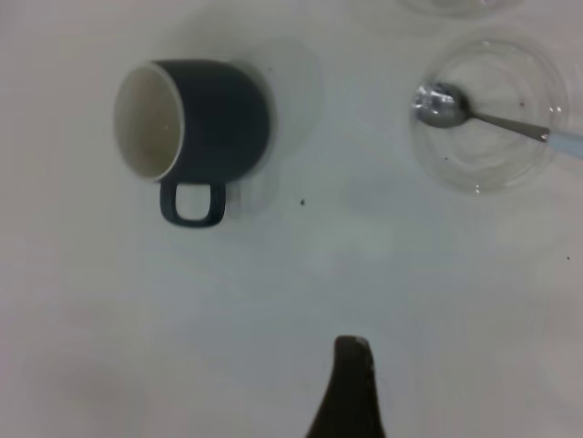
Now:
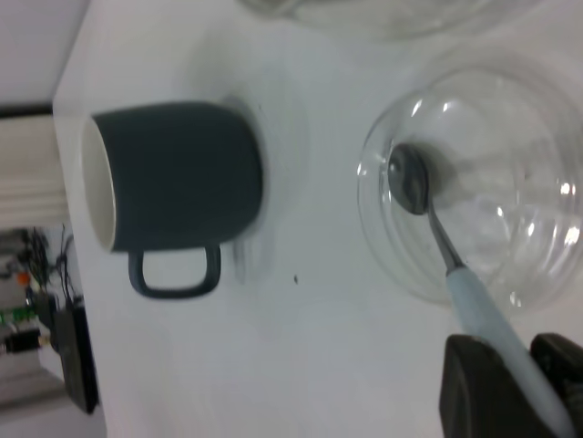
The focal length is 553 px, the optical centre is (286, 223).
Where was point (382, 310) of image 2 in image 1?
[392, 204]
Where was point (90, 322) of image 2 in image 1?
out of view
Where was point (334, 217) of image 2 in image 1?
[349, 145]
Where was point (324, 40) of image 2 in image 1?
[345, 17]
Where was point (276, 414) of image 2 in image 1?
[273, 319]
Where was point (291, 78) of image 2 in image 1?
[308, 45]
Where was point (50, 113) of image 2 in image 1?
out of view
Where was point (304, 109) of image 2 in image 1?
[321, 68]
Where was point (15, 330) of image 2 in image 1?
out of view
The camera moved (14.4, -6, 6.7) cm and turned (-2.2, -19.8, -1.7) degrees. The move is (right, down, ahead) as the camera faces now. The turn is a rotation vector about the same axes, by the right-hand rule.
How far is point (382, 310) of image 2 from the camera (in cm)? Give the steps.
Match in image 1: (392, 204)
Lens distortion: small
Without the rotation = (392, 204) rotated by (2.2, 19.8, 1.7) degrees = (615, 185)
Disparity in x = 615 - 382 = 233 px
Pixels from centre = 615 - 286 = 329 px
Depth = (focal length * move right - pixels from centre * move ahead) / disparity = (553 * 14.4 - 329 * 6.7) / 233 = (7963.2 - 2204.3) / 233 = 5758.9 / 233 = 24.7 cm
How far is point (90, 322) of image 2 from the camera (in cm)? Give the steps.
Match in image 1: out of view, so can't triangulate
Depth: about 86.6 cm
